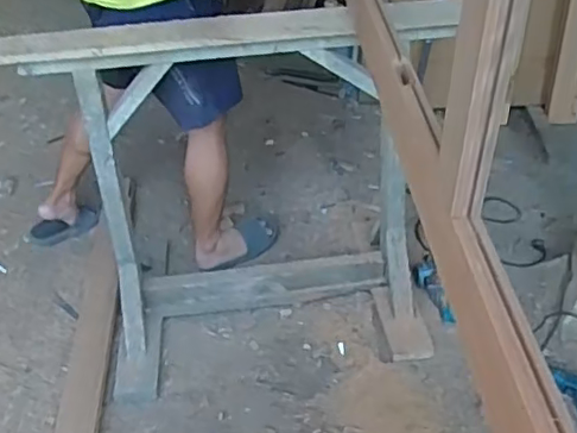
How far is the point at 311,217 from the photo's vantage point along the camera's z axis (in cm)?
232.7

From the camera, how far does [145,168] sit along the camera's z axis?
2623 millimetres

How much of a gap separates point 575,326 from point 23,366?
5.129ft

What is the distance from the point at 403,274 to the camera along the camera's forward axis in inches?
74.78

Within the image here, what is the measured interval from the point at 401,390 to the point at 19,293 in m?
1.202

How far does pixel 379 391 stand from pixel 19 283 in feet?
3.856

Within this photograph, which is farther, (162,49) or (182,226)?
(182,226)

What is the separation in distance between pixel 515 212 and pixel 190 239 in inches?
45.45

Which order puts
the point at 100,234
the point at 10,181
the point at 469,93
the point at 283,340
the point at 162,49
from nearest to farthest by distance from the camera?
the point at 469,93 < the point at 162,49 < the point at 283,340 < the point at 100,234 < the point at 10,181

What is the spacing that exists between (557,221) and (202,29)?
4.957 feet

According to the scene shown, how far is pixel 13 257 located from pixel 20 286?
15.8cm

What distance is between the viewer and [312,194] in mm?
2478

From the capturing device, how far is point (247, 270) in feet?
6.767

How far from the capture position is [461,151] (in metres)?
0.774

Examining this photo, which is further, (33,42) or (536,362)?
(33,42)

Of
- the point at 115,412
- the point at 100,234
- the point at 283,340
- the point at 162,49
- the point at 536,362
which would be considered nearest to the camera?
the point at 536,362

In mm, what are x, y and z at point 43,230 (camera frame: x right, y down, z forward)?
(-823, 46, 2262)

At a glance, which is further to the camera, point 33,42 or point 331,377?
point 331,377

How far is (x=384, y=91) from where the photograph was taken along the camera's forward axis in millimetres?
1176

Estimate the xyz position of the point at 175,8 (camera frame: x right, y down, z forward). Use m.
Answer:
(-0.260, -0.474, 1.561)

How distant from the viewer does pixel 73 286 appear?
82.39 inches

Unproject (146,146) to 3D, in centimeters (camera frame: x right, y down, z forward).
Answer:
(-55.2, -27.0, 263.6)

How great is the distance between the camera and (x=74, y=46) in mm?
1540
